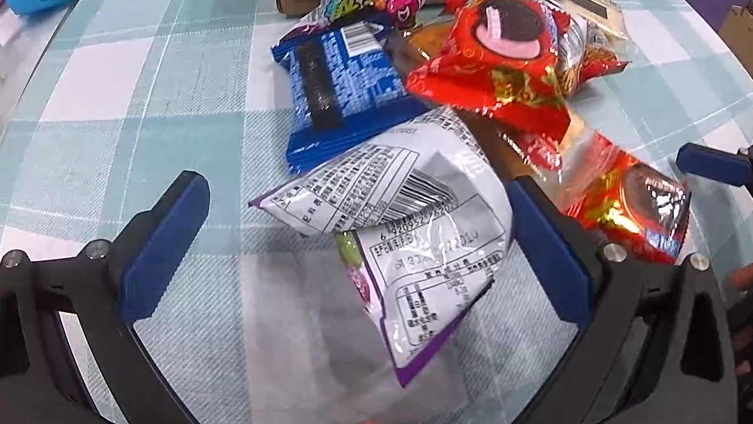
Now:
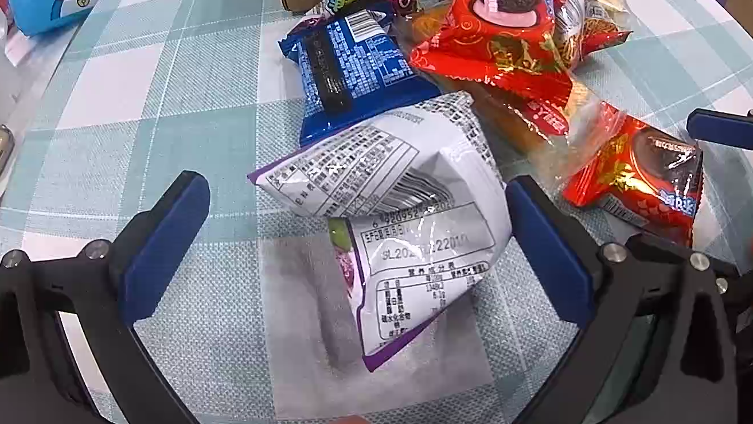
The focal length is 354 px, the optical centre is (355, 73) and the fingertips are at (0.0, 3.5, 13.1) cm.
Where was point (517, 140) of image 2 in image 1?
[507, 170]
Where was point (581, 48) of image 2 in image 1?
[579, 76]
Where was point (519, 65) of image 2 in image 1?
[519, 97]
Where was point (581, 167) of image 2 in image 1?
[570, 203]
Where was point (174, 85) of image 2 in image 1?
[160, 84]
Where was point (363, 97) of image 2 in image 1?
[354, 116]
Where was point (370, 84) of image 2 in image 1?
[362, 102]
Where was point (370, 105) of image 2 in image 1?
[361, 124]
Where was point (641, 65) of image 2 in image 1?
[636, 94]
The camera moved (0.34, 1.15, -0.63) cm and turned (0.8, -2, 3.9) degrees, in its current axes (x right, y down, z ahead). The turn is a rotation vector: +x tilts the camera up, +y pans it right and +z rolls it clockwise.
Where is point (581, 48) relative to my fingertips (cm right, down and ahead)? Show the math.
Same point in image 1: (579, 76)
Lens distortion: too large to triangulate
Depth ≈ 20.3 cm
Right of the camera ≈ 15.2 cm
Down from the camera ≈ -1.7 cm
Offset = (right, down, depth) − fingertips = (15.2, -1.7, 20.3) − (0.0, 3.5, 13.1) = (15.2, -5.2, 7.2) cm
Between the fingers? no
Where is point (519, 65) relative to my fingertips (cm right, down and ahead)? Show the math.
Same point in image 1: (519, 97)
Lens distortion: small
Corrected for the turn = (519, 97) rotated by (-0.8, 2, -3.9) degrees = (536, 91)
Parallax in y = 91 − 65 = 26 px
Pixels from centre = 91 − 73 = 18 px
Depth = (focal length × move down − pixels from centre × move ahead) ÷ parallax = (354 × 1.15 − 18 × (-0.63)) ÷ 26 = (407.1 − (-11.34)) ÷ 26 = 418.44 ÷ 26 = 16.1 cm
Right of the camera ≈ 8.1 cm
Down from the camera ≈ -0.4 cm
Offset = (right, down, depth) − fingertips = (8.1, -0.4, 16.1) − (0.0, 3.5, 13.1) = (8.1, -3.9, 3.0) cm
Between the fingers? no
